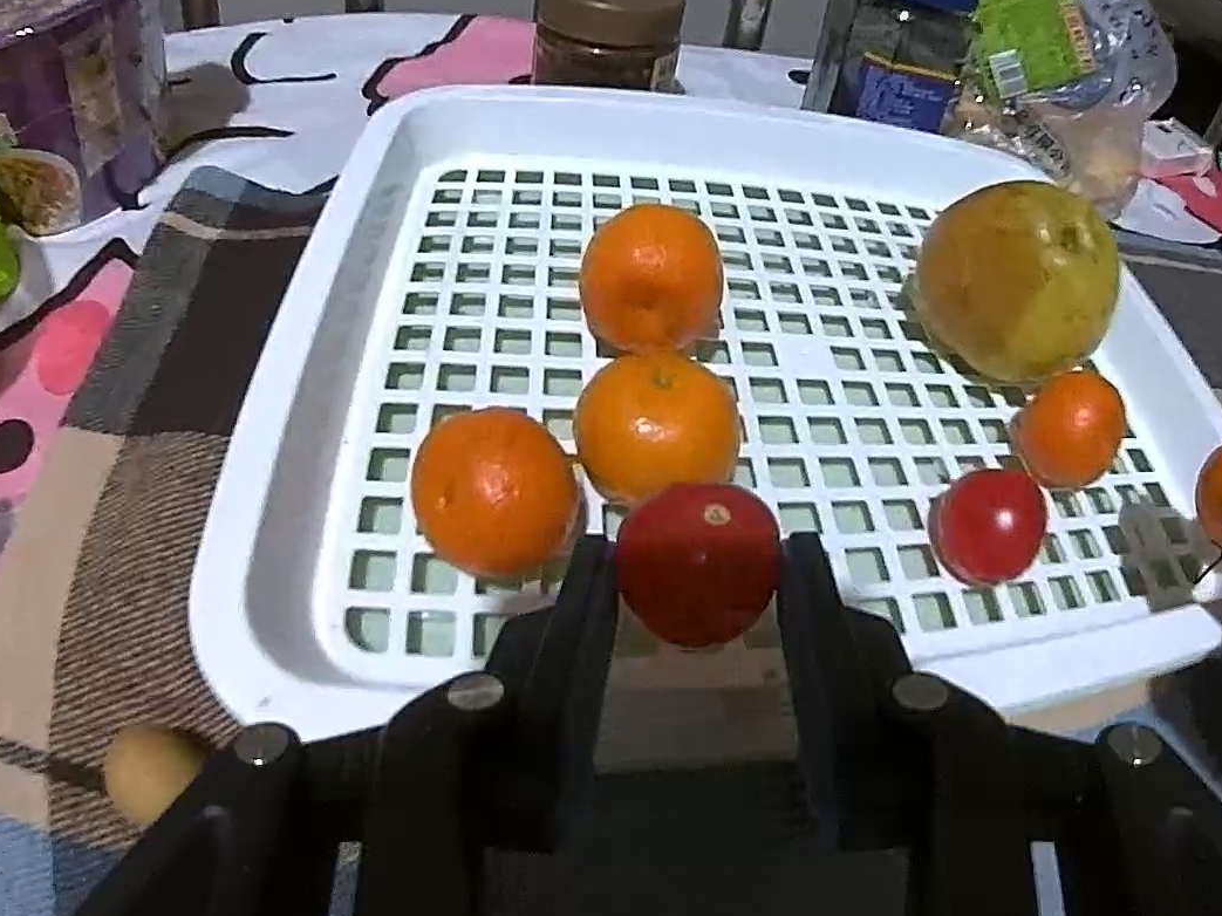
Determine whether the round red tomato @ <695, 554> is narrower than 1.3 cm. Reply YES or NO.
NO
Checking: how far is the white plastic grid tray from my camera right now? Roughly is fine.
22 cm
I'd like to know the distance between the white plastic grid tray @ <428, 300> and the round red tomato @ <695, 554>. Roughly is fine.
15 cm
